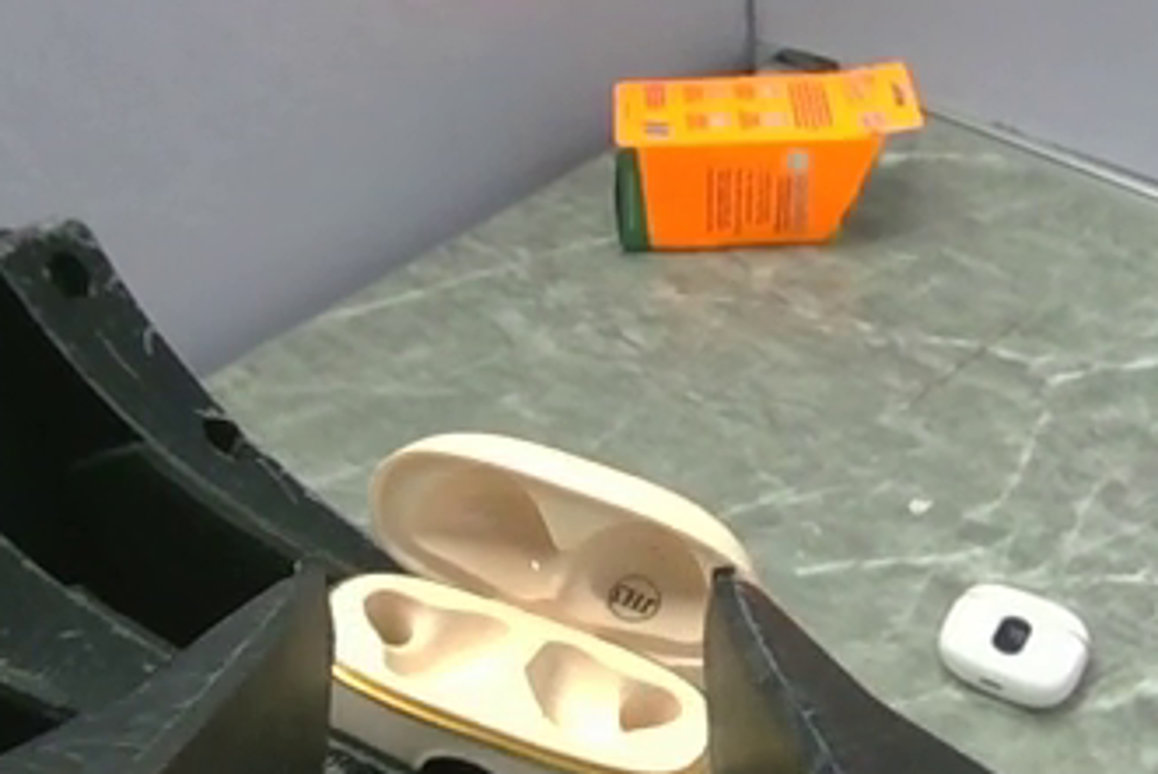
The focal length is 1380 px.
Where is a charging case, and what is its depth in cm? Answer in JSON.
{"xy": [523, 667], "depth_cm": 17.2}
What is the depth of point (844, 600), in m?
0.57
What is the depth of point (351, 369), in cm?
72.2
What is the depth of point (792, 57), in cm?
95.9
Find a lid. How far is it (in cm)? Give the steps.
Pixel: (516, 520)
Opposite edges: (530, 608), (585, 460)
Size in the image = √((585 - 530)² + (608 - 460)²) = 158 px
Real size ≈ 2.2 cm
Depth = focal length · real size / size in the image = 1380 · 2.2 / 158 = 19.2 cm
